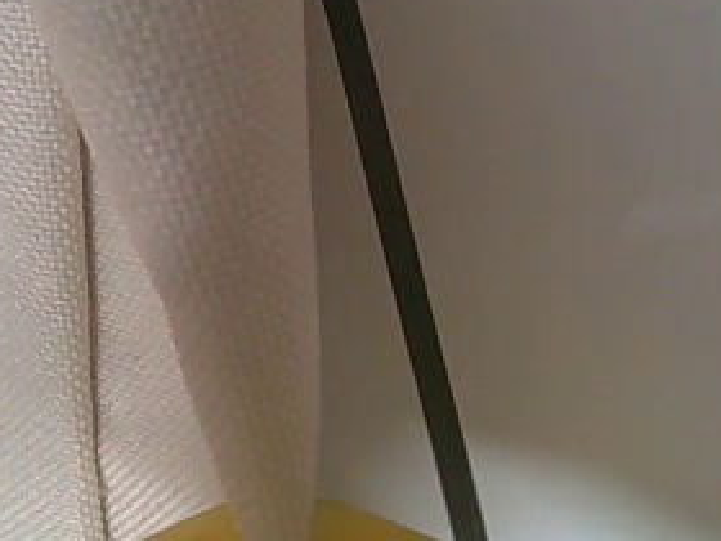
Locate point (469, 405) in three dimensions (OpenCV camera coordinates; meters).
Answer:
(0.011, 0.014, 0.108)

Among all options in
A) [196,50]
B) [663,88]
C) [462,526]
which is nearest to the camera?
[196,50]

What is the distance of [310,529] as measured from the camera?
0.082 metres

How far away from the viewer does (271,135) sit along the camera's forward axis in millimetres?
74

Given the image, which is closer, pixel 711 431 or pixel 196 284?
pixel 196 284

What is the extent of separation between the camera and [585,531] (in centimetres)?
10.5

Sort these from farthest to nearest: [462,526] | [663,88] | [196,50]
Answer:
[462,526] > [663,88] > [196,50]

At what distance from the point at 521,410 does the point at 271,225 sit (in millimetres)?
41

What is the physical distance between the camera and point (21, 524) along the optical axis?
126 millimetres

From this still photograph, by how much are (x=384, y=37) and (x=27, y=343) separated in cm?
5.5

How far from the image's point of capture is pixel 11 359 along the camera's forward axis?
0.120m

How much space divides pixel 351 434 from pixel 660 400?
0.114 feet

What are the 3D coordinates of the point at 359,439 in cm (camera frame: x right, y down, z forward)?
(0.0, 1.9, 11.6)

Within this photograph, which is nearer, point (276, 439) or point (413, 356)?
point (276, 439)

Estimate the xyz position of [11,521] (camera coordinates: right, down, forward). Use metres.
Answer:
(-0.044, 0.032, 0.127)

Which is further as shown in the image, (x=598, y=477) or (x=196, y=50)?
(x=598, y=477)

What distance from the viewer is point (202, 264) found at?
73mm

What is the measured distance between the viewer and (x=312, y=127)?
110mm

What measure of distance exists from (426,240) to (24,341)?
49 mm

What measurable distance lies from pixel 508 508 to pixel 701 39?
50mm

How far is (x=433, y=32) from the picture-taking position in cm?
10.0

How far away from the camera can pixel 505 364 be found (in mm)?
105
